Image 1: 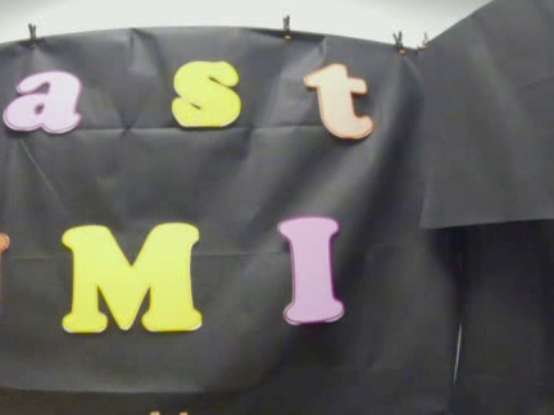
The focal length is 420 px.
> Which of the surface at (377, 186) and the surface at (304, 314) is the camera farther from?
Of the surface at (377, 186) and the surface at (304, 314), the more remote from the camera is the surface at (377, 186).
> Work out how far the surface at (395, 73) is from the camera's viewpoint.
From the viewpoint of this photo, the surface at (395, 73) is 1.438 m away.
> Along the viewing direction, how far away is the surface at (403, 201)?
The camera's distance to the surface at (403, 201) comes out to 1.238 m.
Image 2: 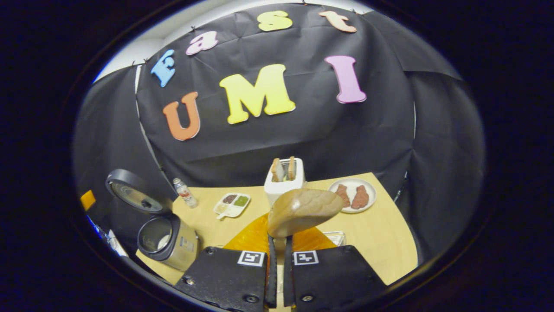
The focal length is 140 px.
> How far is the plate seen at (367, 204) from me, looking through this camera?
The plate seen at (367, 204) sits 0.403 m from the camera.
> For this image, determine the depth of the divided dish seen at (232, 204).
Relative to the camera, the divided dish seen at (232, 204) sits at a depth of 0.583 m.
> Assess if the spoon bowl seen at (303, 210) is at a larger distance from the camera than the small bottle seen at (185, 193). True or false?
False.
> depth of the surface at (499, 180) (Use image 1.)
The surface at (499, 180) appears at a camera distance of 0.990 m.
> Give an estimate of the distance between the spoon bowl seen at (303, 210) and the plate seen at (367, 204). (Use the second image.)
The distance from the spoon bowl seen at (303, 210) to the plate seen at (367, 204) is 0.487 m.
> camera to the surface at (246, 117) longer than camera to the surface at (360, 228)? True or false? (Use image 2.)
True.
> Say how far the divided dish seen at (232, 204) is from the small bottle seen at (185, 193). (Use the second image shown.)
The segment joining the divided dish seen at (232, 204) and the small bottle seen at (185, 193) has a length of 0.249 m.
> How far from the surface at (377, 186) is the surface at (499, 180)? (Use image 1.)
The distance from the surface at (499, 180) to the surface at (377, 186) is 0.376 m.
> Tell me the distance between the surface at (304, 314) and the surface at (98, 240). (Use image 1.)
Straight-line distance, the surface at (304, 314) to the surface at (98, 240): 0.584 m.
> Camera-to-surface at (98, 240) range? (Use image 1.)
The distance from the camera to the surface at (98, 240) is 0.988 m.
